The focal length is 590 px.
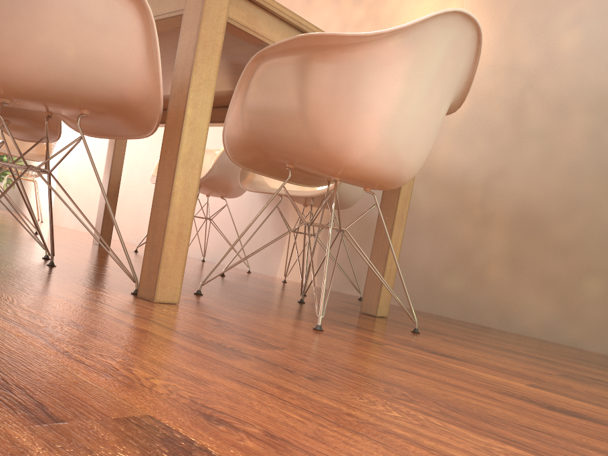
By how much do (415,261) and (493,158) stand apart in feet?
1.95

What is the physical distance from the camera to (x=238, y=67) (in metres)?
2.16

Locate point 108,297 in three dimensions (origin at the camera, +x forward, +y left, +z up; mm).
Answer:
(1354, 454, -162)

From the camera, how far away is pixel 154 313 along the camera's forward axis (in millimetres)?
1249

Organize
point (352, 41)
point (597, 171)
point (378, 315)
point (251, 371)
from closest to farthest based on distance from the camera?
point (251, 371), point (352, 41), point (378, 315), point (597, 171)

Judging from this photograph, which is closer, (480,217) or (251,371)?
(251,371)

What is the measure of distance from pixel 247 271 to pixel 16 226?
5.34 ft

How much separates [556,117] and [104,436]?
2.52 meters

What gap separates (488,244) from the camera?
2695mm

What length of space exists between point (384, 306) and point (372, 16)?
1.87 metres

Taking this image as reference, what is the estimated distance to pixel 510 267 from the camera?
2613 millimetres

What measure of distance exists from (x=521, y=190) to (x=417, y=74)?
1.27 meters

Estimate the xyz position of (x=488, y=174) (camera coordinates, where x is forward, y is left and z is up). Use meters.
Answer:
(2.75, -0.84, 0.24)

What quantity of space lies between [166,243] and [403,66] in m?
0.74

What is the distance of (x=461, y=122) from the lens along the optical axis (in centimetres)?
289

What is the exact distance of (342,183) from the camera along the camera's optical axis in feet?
8.27

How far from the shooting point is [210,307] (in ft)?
5.00

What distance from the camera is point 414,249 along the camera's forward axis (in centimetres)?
294

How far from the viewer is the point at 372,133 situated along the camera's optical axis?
61.9 inches

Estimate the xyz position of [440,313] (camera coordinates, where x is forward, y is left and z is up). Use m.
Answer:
(2.79, -0.65, -0.41)

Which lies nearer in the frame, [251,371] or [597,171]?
[251,371]

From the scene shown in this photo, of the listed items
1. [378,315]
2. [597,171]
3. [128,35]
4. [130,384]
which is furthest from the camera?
[597,171]

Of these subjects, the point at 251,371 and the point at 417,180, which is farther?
the point at 417,180
